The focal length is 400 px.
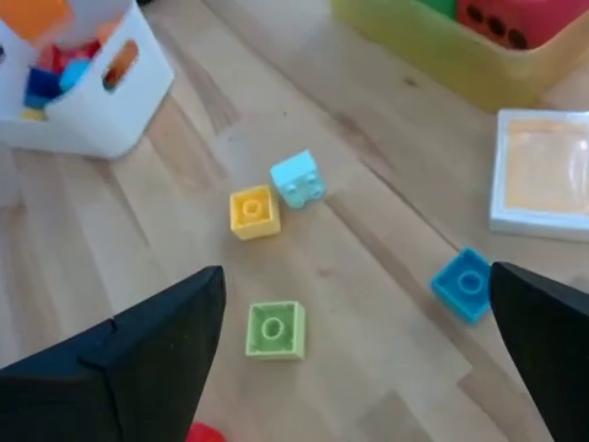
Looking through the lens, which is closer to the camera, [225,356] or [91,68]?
[225,356]

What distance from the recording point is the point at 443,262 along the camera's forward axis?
25.5 cm

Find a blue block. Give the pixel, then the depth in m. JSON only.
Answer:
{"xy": [464, 285], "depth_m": 0.226}

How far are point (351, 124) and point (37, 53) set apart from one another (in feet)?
1.19

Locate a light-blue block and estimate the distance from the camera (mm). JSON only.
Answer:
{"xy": [296, 181], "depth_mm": 288}

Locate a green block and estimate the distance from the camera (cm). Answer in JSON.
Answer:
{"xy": [275, 330], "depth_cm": 25.5}

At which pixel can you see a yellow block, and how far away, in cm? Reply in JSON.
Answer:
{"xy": [253, 211], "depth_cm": 30.2}

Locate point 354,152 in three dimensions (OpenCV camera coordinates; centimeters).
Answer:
(4.8, -5.5, 31.9)

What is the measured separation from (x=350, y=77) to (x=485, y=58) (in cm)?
13.1

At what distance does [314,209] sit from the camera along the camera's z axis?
1.002 ft

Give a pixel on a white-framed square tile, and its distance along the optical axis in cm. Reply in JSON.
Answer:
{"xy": [551, 171], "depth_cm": 24.1}

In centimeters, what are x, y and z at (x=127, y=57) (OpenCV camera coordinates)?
(-15.4, -15.1, 38.0)

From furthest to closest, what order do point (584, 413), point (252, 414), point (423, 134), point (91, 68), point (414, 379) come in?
point (91, 68)
point (423, 134)
point (252, 414)
point (414, 379)
point (584, 413)

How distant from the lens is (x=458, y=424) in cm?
21.1

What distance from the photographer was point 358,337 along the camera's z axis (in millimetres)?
250

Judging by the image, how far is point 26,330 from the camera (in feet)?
1.09

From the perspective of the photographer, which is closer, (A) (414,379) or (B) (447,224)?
(A) (414,379)

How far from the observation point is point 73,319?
1.066ft

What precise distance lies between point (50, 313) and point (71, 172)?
148 millimetres

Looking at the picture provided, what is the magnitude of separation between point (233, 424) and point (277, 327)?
0.06m

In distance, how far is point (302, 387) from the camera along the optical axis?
247mm

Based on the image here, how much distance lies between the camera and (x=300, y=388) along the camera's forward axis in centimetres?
24.7
